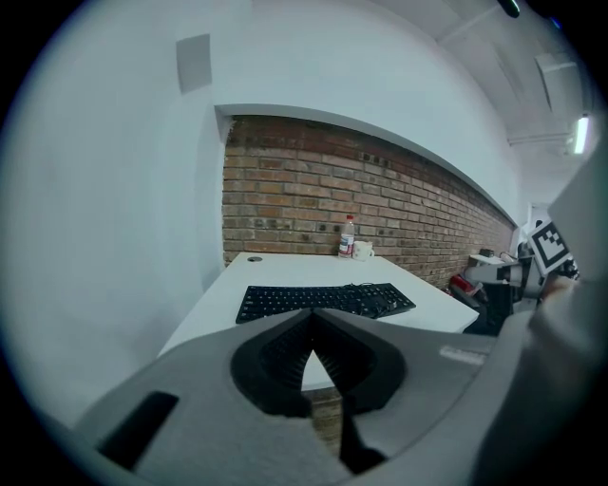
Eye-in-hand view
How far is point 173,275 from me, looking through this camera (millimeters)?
About 369 mm
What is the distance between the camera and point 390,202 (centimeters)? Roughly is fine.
About 76 cm
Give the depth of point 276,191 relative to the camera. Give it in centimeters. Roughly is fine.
About 65 cm
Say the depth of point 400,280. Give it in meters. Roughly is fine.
About 0.50 m
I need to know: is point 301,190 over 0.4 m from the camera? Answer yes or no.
Yes
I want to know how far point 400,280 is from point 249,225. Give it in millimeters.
About 707 mm
